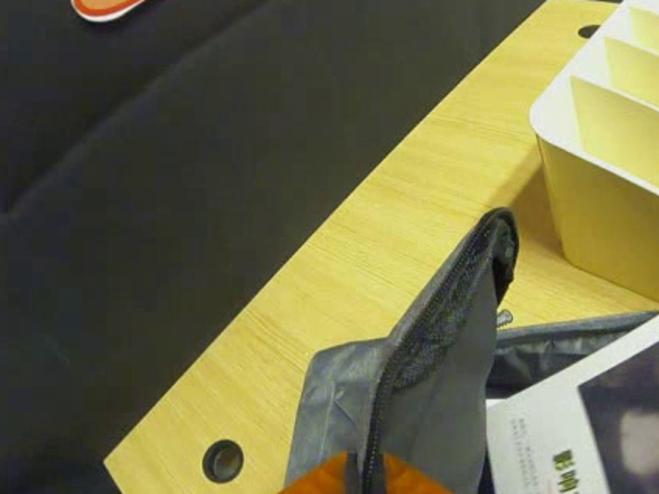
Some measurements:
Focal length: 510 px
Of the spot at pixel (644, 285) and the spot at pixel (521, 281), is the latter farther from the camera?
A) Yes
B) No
A
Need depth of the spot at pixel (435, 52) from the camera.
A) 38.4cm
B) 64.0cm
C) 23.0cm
B
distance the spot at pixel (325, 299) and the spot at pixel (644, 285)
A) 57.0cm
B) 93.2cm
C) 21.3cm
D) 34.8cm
D
